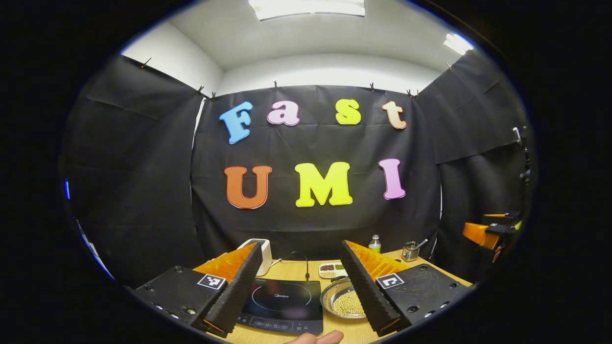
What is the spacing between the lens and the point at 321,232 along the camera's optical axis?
83.5 cm

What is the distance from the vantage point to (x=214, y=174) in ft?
2.95

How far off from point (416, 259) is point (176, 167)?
4.900 ft

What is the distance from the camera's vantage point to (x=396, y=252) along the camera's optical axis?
0.66 metres

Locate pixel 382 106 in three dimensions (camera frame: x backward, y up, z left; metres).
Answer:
(-0.981, 0.563, -0.575)

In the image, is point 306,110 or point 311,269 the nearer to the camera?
point 311,269

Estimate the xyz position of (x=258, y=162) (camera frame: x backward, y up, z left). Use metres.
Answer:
(-0.931, 0.066, 0.290)

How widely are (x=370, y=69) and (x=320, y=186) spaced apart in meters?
1.41

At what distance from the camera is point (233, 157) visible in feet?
3.05

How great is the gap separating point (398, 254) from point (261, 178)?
935 mm

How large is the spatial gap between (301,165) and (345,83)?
3.043 feet

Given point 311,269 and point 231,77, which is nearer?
point 311,269

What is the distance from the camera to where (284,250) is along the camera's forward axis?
2.664ft

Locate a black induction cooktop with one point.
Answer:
[281,303]

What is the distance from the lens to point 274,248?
2.668ft

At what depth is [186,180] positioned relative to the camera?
0.80m

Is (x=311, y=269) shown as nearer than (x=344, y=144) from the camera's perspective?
Yes

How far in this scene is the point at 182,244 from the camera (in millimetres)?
628
